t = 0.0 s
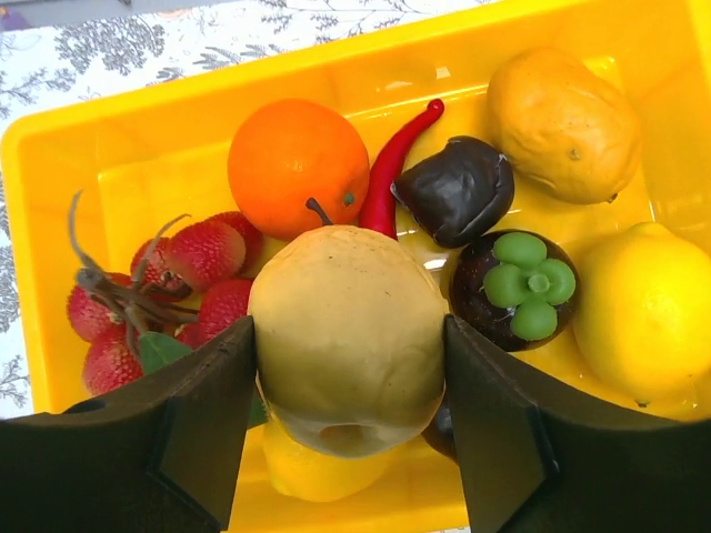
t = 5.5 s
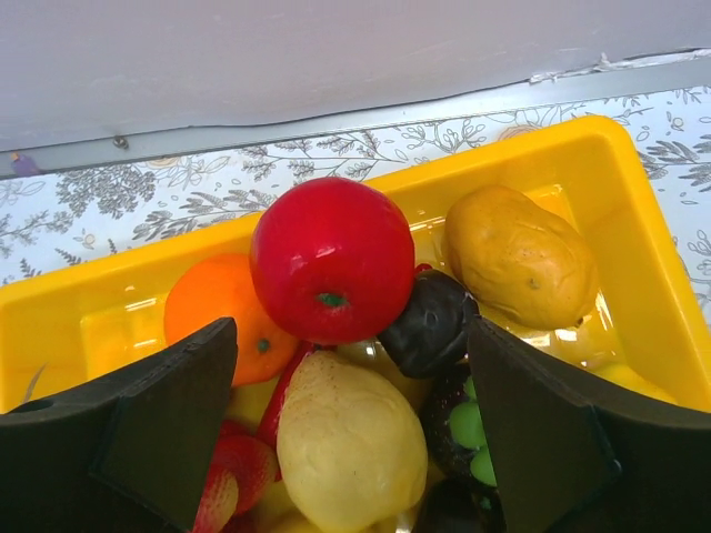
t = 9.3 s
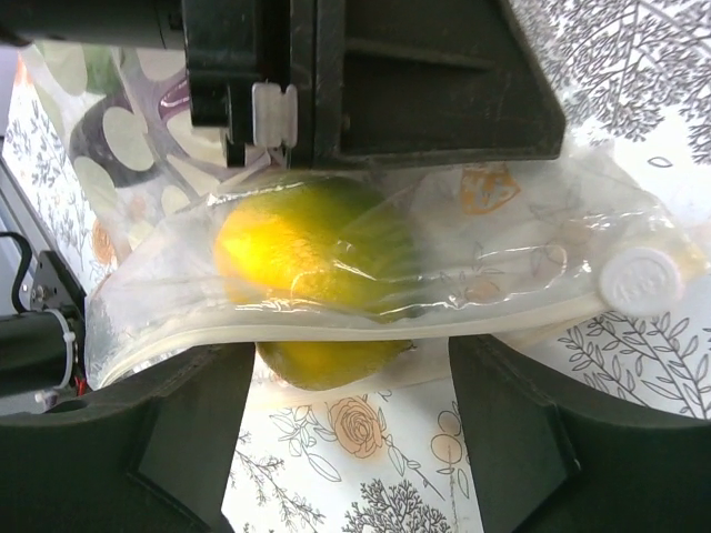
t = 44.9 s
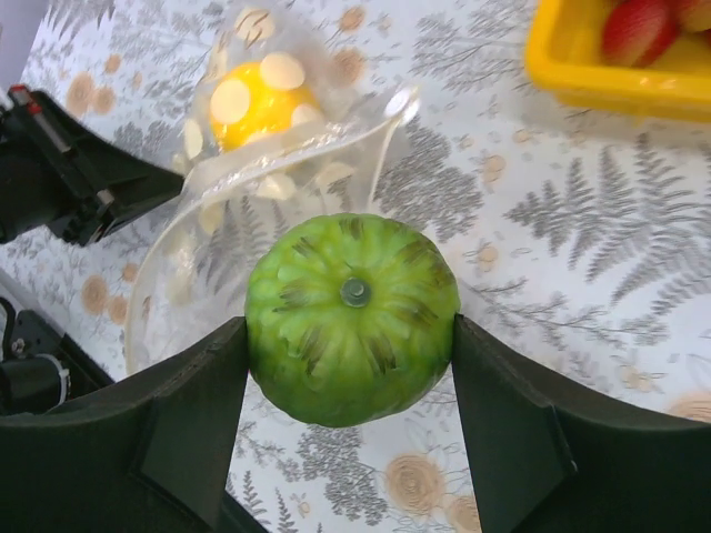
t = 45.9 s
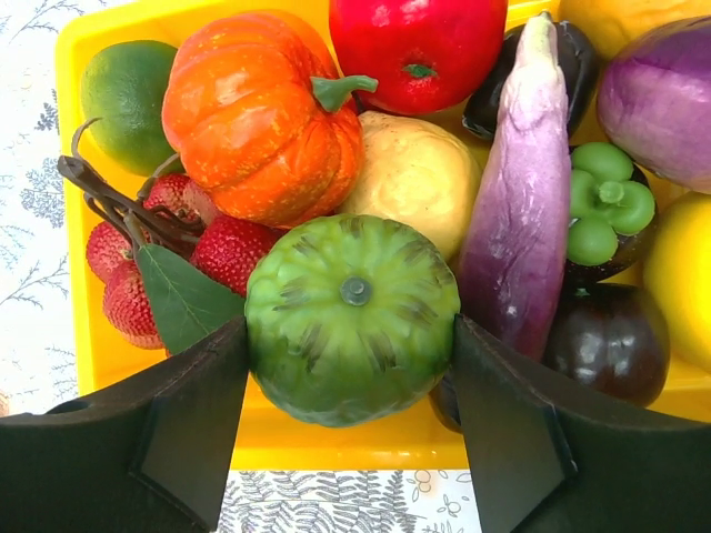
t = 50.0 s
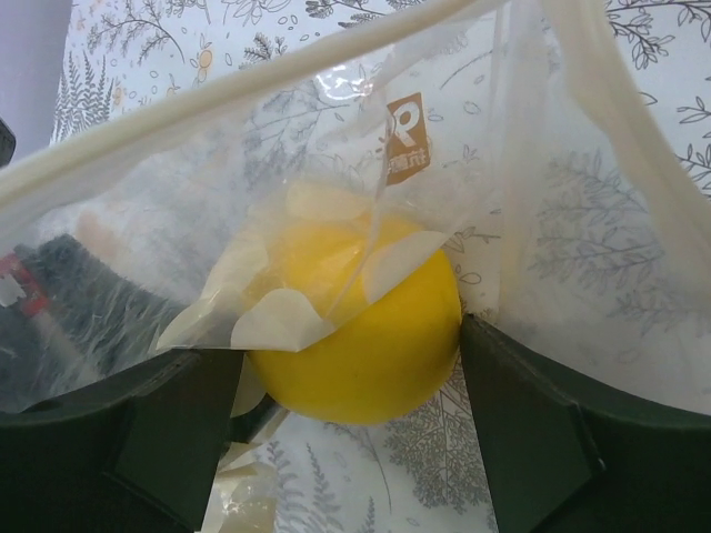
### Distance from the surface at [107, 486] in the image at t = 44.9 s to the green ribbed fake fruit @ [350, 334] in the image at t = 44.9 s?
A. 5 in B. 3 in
B.

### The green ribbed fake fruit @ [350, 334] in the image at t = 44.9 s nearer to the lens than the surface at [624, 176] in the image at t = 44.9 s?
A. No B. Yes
B.

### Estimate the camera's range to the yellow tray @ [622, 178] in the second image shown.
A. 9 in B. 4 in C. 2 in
A.

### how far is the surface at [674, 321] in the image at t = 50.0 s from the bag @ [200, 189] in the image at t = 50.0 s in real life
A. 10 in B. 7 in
A.

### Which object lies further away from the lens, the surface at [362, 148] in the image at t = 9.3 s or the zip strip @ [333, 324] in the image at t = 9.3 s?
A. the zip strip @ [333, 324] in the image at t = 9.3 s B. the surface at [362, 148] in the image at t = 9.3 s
A.

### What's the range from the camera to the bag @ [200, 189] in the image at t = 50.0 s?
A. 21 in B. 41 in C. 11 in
C.

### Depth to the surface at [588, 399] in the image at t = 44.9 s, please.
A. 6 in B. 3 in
B.

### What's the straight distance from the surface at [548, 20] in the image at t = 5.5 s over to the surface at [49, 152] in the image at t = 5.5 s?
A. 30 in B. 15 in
B.

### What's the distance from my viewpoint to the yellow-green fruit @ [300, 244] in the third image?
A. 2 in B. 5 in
B.

